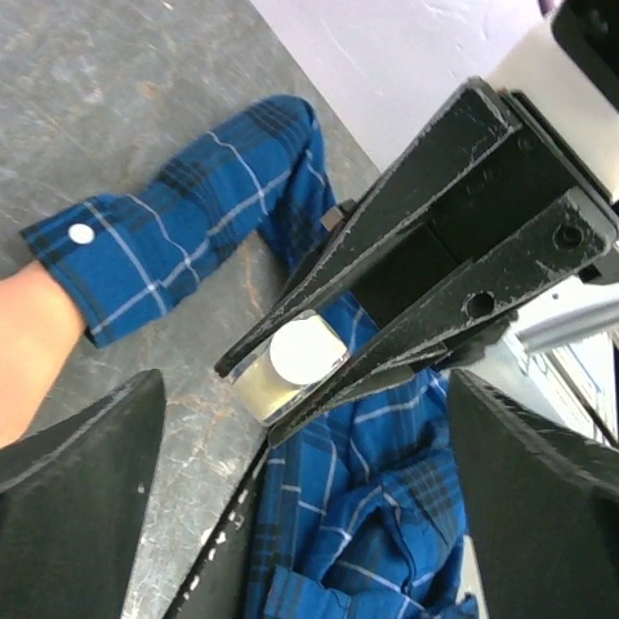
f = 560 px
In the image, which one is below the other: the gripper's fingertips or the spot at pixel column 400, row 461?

the spot at pixel column 400, row 461

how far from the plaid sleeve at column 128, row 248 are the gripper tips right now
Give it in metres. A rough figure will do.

0.23

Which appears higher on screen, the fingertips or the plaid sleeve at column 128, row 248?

the plaid sleeve at column 128, row 248

